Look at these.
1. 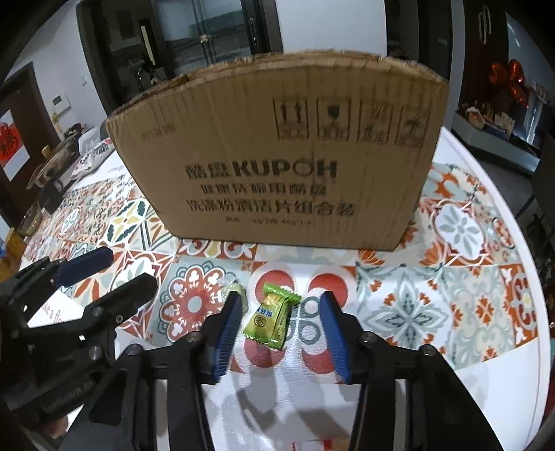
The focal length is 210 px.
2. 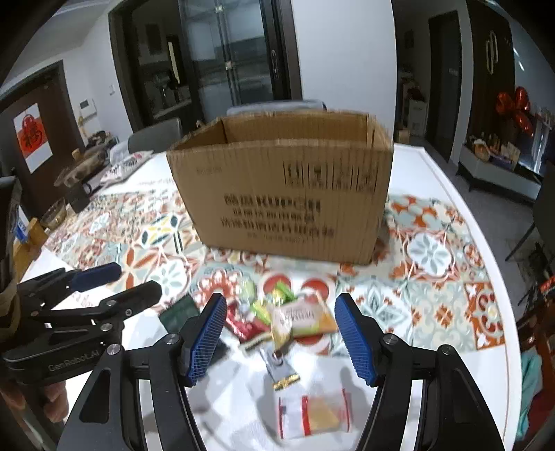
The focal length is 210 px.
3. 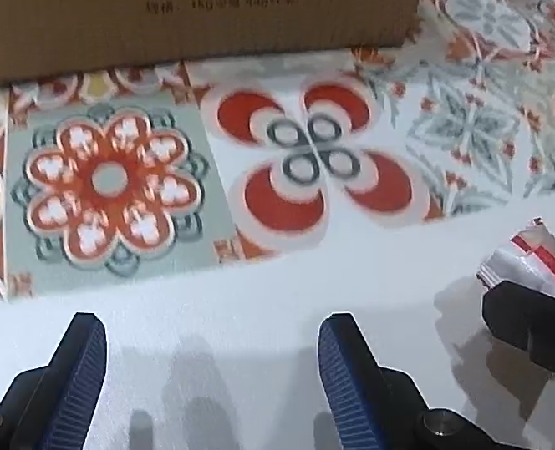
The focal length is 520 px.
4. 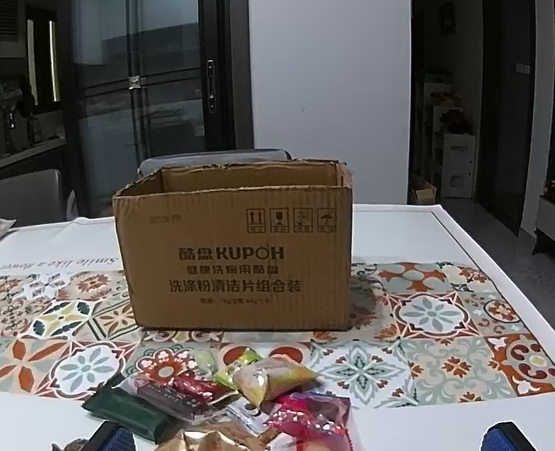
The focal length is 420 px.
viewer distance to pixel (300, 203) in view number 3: 8in
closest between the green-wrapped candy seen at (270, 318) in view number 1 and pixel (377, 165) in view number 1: Pixel (377, 165) in view number 1
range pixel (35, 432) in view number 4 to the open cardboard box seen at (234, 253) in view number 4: 10in
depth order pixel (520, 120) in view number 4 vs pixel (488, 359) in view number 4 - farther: Pixel (520, 120) in view number 4
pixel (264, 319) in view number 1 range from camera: 6in
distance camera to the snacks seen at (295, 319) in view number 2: 7in
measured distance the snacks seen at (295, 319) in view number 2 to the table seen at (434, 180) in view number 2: 17in
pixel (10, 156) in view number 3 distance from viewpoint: 8in
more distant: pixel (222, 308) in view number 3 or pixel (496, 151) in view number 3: Pixel (496, 151) in view number 3
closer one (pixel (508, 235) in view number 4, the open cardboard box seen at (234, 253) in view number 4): The open cardboard box seen at (234, 253) in view number 4
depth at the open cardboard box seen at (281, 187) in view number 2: 8in
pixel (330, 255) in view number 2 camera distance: 10in
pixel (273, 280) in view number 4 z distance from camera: 16in
